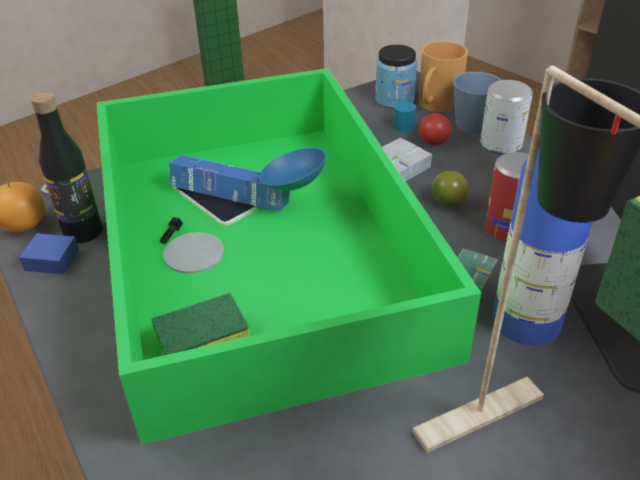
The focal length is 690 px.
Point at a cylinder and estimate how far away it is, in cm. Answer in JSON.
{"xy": [404, 117], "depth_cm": 125.9}
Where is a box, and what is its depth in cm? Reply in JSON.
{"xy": [225, 182], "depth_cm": 108.7}
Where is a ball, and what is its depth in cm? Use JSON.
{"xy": [450, 188], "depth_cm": 106.1}
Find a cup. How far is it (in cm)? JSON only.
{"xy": [584, 153], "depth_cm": 49.9}
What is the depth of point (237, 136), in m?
1.240
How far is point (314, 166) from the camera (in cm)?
106.8
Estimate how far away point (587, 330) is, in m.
0.890
